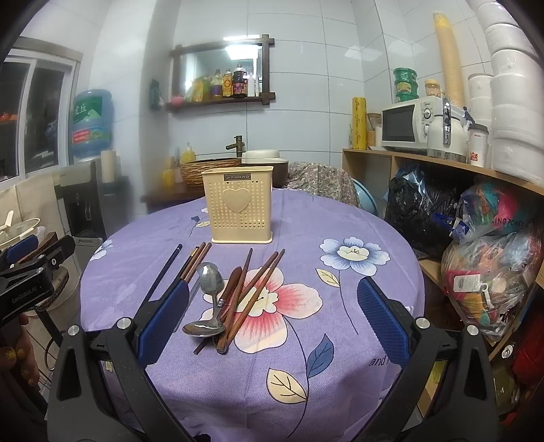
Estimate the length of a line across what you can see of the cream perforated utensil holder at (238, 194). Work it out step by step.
Physical span ≈ 13.1 cm
Opposite edges: (206, 204), (271, 204)
Apparent span = 271 − 206 = 65 px
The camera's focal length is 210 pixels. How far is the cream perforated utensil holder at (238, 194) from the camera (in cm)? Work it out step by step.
Depth = focal length × physical span ÷ apparent span = 210 × 13.1 ÷ 65 = 42.3 cm
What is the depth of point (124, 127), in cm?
89.9
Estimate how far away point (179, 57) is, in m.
1.089
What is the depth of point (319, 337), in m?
0.205
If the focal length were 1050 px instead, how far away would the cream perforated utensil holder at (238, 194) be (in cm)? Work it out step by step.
Depth = focal length × physical span ÷ apparent span = 1050 × 13.1 ÷ 65 = 211.6 cm
